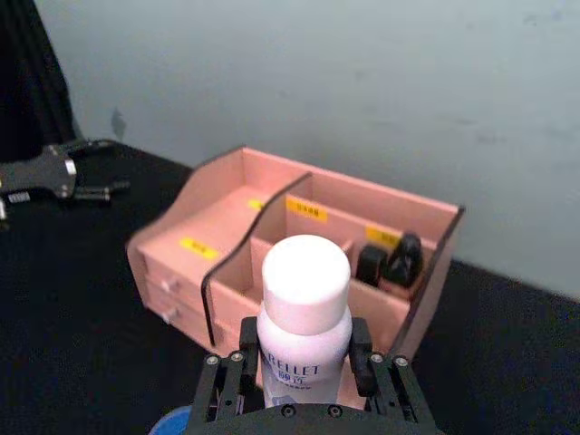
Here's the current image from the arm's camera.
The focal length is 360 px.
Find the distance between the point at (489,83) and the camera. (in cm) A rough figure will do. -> Estimated at 37 centimeters.
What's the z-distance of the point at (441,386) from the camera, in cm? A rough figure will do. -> Maybe 32 centimeters.
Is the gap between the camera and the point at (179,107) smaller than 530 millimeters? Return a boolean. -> False
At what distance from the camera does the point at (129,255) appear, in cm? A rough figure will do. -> It's 37 centimeters away.
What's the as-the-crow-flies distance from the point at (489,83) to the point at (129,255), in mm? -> Roughly 418 millimeters.
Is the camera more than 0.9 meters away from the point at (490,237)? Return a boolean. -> False
